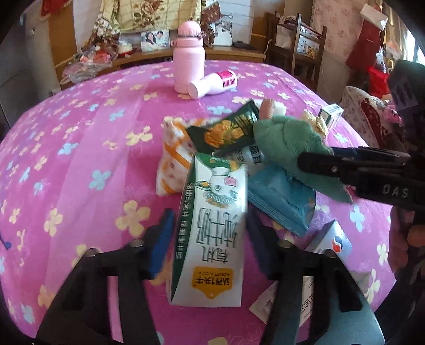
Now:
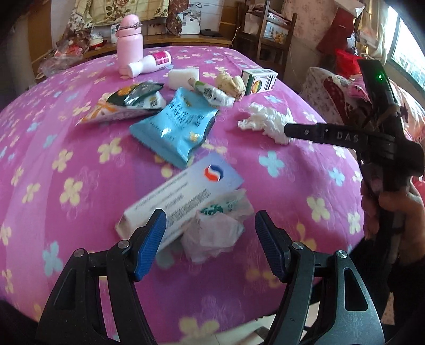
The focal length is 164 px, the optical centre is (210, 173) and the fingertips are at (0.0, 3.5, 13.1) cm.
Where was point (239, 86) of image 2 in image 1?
[328, 130]
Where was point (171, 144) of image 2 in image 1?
[297, 215]
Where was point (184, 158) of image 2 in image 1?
[306, 228]
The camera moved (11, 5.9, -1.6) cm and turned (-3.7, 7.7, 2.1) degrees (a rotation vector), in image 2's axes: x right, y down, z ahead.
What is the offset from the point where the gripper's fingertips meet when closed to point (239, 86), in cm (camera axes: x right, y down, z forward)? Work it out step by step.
Same point in image 1: (328, 130)
Lens distortion: too large to triangulate
Depth by eye ~ 25.4 cm
Right of the camera ~ 5.2 cm
Down from the camera ~ -15.3 cm
Offset = (right, down, depth) - fingertips = (5.2, -15.3, 25.4) - (0.0, 3.5, 13.1) = (5.2, -18.8, 12.3) cm
Is that point where the fingertips would close? no
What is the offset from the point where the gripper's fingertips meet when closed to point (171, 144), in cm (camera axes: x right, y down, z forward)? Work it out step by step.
Same point in image 1: (297, 215)
Lens distortion: too large to triangulate
Depth by eye ~ 17.1 cm
Right of the camera = (x - centre x) * depth / focal length = (171 - 210) * 17.1 / 164 = -4.1 cm
Down from the camera = (y - centre y) * depth / focal length = (144 - 173) * 17.1 / 164 = -3.0 cm
Offset = (right, down, depth) - fingertips = (-4.1, -3.0, 17.1) - (0.0, 3.5, 13.1) = (-4.1, -6.5, 4.0) cm
Is that point where the fingertips would close? no
